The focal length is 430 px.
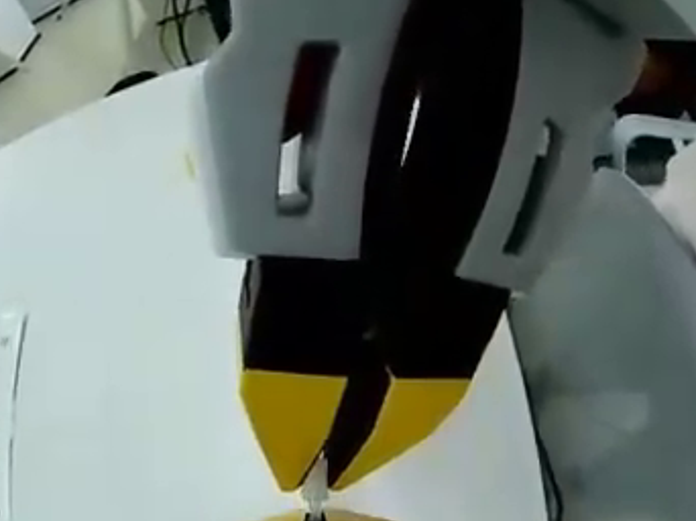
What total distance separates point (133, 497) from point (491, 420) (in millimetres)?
343

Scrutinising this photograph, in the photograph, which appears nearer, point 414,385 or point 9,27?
point 414,385

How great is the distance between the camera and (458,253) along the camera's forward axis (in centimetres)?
8.4

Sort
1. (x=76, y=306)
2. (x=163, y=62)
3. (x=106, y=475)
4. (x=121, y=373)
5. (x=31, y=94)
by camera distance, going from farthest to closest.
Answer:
1. (x=31, y=94)
2. (x=163, y=62)
3. (x=76, y=306)
4. (x=121, y=373)
5. (x=106, y=475)

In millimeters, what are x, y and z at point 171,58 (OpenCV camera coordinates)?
(-971, -1193, 2147)

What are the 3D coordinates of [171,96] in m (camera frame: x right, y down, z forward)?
(-0.284, -0.280, 0.642)

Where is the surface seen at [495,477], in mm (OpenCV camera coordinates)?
(128, 176, 314)

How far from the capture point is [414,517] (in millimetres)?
305

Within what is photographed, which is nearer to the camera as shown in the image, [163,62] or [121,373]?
[121,373]

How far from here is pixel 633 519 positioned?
0.264 m

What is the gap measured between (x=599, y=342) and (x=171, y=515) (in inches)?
16.23

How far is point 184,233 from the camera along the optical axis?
0.485 m

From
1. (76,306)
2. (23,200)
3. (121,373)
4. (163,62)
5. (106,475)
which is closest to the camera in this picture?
(106,475)

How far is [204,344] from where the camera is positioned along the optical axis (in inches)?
16.07

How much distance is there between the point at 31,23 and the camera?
3038mm

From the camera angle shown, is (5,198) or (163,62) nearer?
(5,198)

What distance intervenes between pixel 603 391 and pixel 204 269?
41.7cm

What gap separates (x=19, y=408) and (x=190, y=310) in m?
0.266

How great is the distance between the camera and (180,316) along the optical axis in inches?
16.87

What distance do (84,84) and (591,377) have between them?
2958 mm

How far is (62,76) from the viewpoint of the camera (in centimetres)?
241.7

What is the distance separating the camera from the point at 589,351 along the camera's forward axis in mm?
329

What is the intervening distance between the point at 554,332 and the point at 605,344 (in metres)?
0.053
